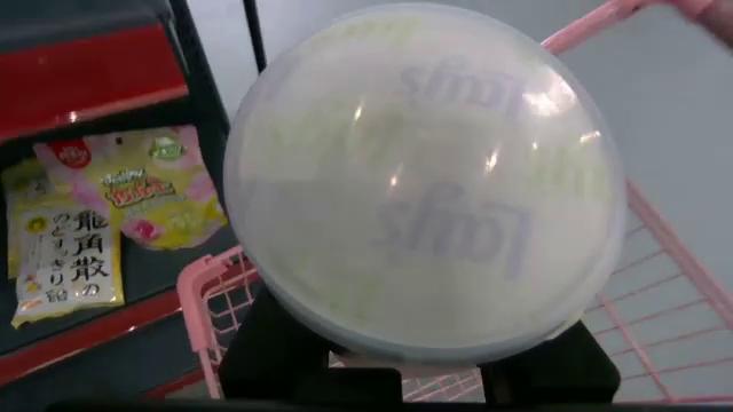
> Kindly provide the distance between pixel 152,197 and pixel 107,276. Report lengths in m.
roughly 0.152 meters
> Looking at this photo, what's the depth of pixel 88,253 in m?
roughly 0.532 meters
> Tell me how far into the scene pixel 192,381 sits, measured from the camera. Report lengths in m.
roughly 0.858 meters
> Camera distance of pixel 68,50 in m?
roughly 0.199 meters
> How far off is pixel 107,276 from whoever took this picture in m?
roughly 0.528 meters
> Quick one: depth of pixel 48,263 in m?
roughly 0.516 meters
